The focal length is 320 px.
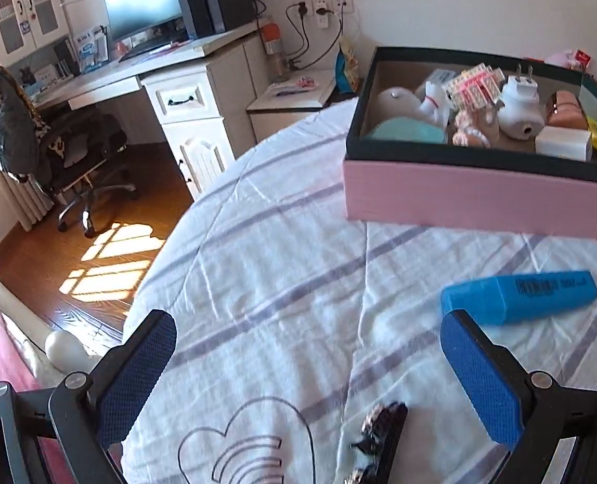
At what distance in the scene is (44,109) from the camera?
3.978 feet

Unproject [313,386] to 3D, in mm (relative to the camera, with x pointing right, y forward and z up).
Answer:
(7, 134, -65)

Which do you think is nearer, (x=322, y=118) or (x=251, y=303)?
(x=251, y=303)

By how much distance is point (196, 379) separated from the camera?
144mm

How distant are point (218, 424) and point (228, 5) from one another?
1245mm

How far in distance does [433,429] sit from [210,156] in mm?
1161

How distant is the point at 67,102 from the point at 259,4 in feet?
3.43

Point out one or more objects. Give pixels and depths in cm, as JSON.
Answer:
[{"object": "pink box", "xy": [510, 199], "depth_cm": 16.0}, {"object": "bed", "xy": [286, 272], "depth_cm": 18.3}]

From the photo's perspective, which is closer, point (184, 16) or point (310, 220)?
point (310, 220)

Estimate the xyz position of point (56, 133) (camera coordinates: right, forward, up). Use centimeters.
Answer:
(-115.4, 113.1, 48.9)

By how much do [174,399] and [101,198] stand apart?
78.59 inches

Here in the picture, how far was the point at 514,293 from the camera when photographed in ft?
0.43

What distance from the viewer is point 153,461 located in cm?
11.5

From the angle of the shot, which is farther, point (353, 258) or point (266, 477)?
point (353, 258)

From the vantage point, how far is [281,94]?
1119 millimetres

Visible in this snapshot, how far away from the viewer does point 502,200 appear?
0.16 m

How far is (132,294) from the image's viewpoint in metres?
1.15

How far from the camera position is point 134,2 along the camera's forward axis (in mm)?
1049
